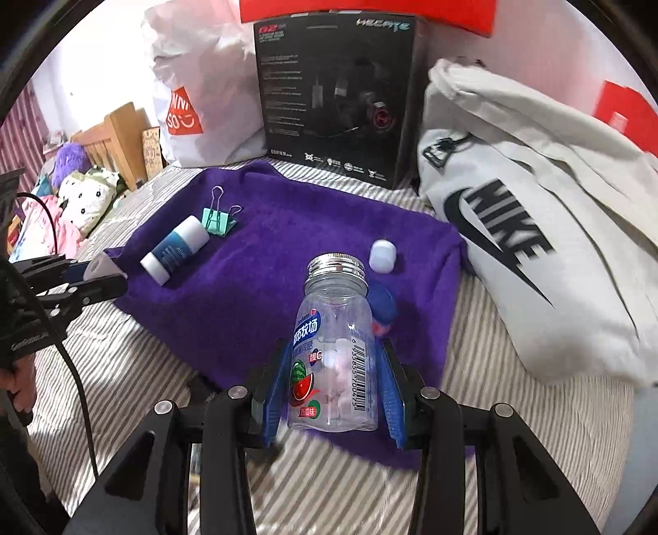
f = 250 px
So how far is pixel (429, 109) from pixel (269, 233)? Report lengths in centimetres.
22.3 cm or so.
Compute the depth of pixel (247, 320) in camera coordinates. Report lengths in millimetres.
Approximately 203 mm.
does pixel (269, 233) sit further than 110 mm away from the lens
Yes.
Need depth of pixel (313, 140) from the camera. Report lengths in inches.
Around 12.3 in.
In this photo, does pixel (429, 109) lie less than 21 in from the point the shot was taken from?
Yes.
